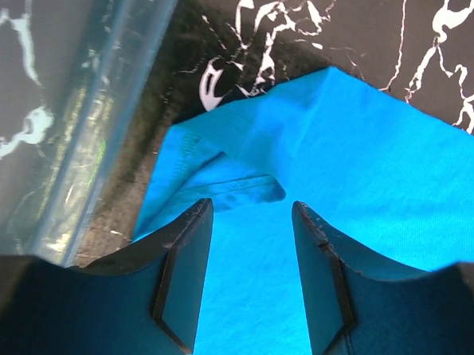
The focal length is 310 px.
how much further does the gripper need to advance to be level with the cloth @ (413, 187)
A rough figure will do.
About 0.05m, forward only.
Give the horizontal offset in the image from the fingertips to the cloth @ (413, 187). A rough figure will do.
Best guess: 0.11m right.
